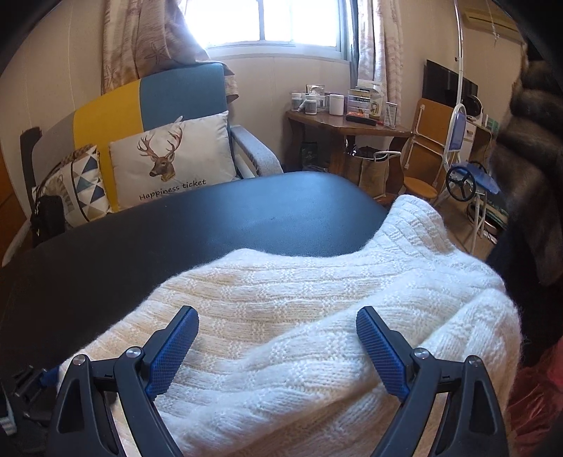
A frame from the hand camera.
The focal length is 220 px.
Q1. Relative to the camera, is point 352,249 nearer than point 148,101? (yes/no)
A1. Yes.

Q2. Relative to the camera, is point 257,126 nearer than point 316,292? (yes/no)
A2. No.

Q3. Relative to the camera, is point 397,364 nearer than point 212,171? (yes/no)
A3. Yes.

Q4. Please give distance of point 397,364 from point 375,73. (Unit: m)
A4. 1.411 m.

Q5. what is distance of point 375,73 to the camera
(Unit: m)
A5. 0.852 m.

